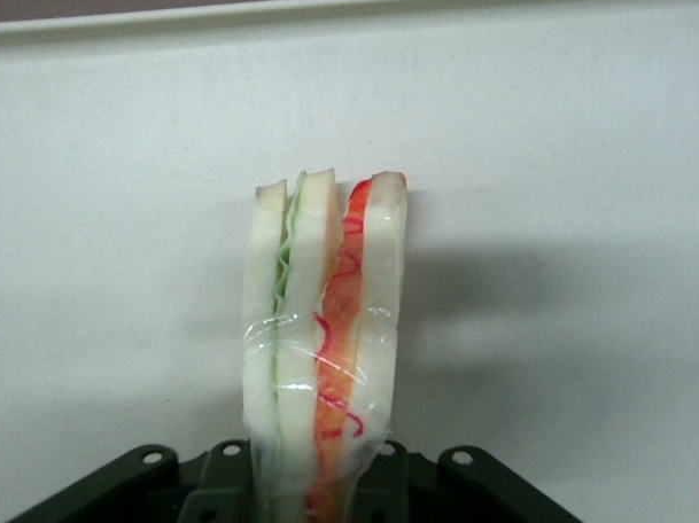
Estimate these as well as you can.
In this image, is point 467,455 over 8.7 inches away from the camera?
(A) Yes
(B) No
(B) No
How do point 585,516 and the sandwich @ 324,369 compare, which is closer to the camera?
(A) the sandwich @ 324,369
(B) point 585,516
(A) the sandwich @ 324,369
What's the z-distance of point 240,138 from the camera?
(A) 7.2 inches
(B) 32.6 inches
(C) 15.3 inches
(A) 7.2 inches
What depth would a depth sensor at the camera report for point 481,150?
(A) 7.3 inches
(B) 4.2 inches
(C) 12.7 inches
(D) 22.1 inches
(A) 7.3 inches
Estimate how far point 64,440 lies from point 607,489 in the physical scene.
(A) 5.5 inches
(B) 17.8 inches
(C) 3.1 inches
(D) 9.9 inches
(D) 9.9 inches
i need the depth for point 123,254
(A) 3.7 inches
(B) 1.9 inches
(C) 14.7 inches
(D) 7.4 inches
(D) 7.4 inches
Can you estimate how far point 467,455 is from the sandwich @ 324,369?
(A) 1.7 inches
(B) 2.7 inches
(A) 1.7 inches
